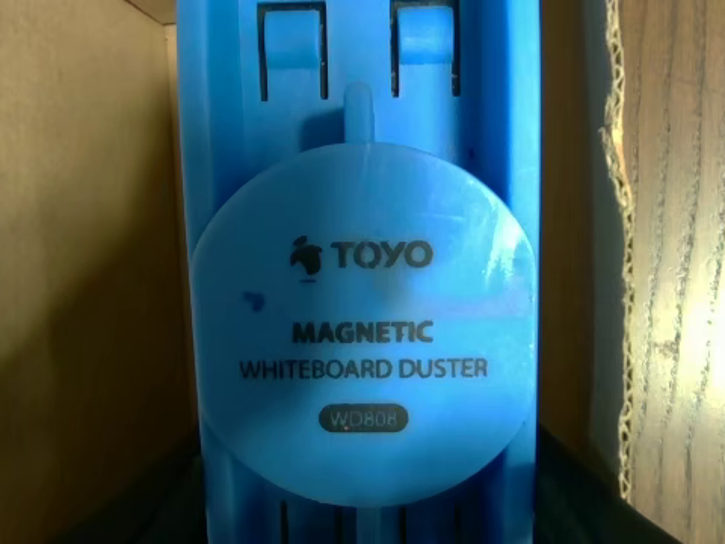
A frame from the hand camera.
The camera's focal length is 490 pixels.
Query: Give me the direct distance from point column 127, row 59 to point column 653, row 295. Answer in cm. Roughly is fine. Leave out the unit.
Result: 19
Query: Can you tell if point column 533, row 503 is closer to the camera than point column 127, row 59? Write 1 for yes and 0 for no.
Result: 1
Query: How far into the scene is point column 632, row 466, counting from the camera (cm)? Roughly is fine. Leave out the unit.
Result: 16
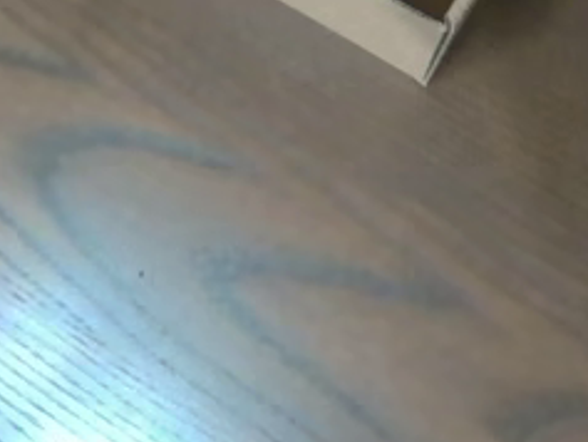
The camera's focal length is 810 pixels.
Query: Give me the direct distance from point column 73, row 286 to point column 53, row 155. Answer in cm. Roughly is fine. Leave out the unit.
Result: 6
Query: How far into the scene is point column 363, row 197, counting from the camera (cm)? Roughly is fine. Leave out the unit.
Result: 35
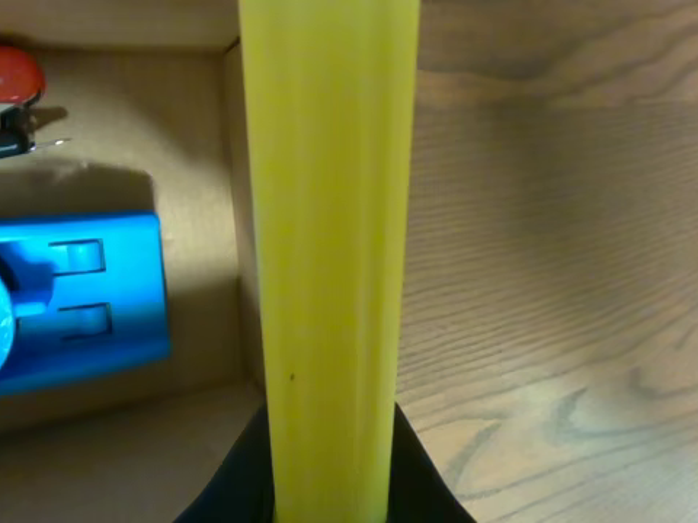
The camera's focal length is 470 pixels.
Query: Give me the direct distance from point column 441, row 47 to point column 607, row 297. Answer in cm. Roughly is fine. Leave out the unit.
Result: 20
Query: How far into the scene is point column 53, row 445, counting from the camera (cm)? Roughly is fine. Leave out the unit.
Result: 15
